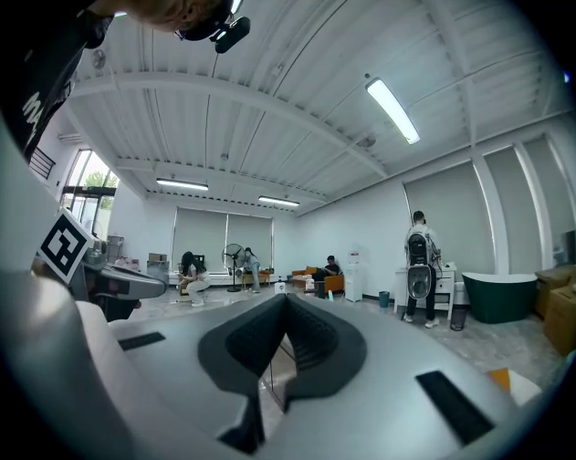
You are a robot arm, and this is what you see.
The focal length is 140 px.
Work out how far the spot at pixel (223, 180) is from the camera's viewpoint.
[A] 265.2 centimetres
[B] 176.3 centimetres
A

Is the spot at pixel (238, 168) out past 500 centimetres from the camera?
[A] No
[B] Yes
A

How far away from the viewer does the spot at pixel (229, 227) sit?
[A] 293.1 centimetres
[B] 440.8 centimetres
B

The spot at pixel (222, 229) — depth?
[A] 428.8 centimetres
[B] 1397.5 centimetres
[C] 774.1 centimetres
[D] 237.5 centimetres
A

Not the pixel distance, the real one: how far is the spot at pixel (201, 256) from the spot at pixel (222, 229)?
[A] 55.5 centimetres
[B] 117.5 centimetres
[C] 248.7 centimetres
B

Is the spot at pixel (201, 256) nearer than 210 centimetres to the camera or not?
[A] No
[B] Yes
A

